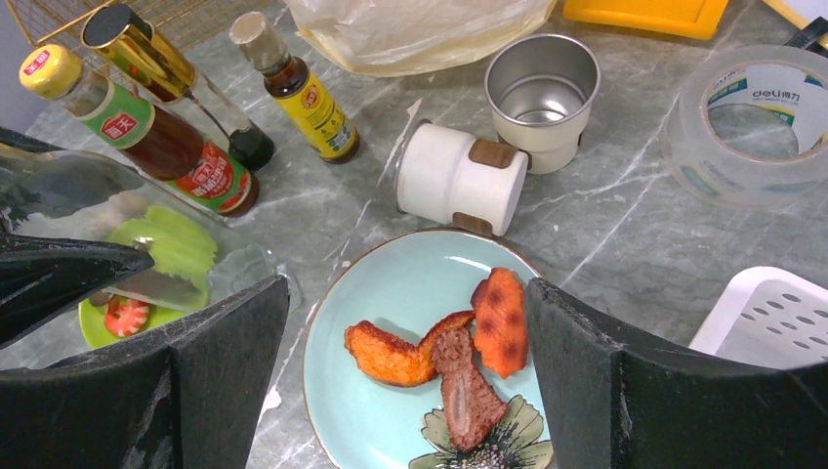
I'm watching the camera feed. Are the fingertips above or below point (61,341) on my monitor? In the image, the fingertips are above point (61,341).
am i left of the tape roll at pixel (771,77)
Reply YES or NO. YES
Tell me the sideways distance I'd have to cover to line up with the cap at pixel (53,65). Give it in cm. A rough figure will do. Should be 22 centimetres to the left.
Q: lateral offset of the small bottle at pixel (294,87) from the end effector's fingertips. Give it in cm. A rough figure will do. Something like 9 centimetres to the left.
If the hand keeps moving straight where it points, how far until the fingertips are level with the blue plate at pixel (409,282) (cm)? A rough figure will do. Around 11 centimetres forward.
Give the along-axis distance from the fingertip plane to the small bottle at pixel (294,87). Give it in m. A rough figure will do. 0.20 metres ahead.
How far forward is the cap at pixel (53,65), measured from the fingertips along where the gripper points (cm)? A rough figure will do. About 16 centimetres along the axis.
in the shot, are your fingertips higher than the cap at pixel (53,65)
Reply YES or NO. NO.
